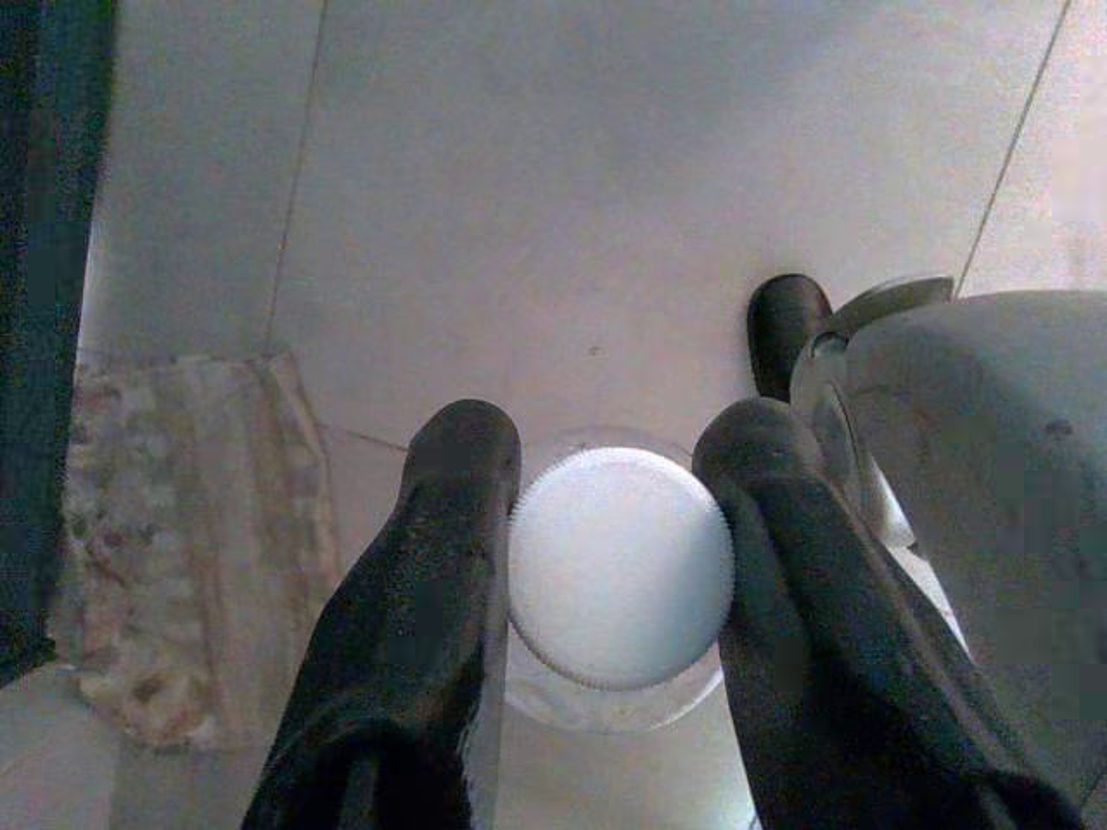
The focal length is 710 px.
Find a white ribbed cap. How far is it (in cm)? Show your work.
Position in the image: (614, 561)
Edges: (621, 446), (621, 690)
Span in the image = 690 - 446 = 244 px
Physical span ≈ 2.8 cm
Distance from the camera = focal length · physical span / span in the image = 710 · 2.8 / 244 = 8.1 cm
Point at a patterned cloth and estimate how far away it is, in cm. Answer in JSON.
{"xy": [175, 538], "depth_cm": 70.4}
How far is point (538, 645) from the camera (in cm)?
8.0
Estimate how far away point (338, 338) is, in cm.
65.2
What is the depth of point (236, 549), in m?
0.69
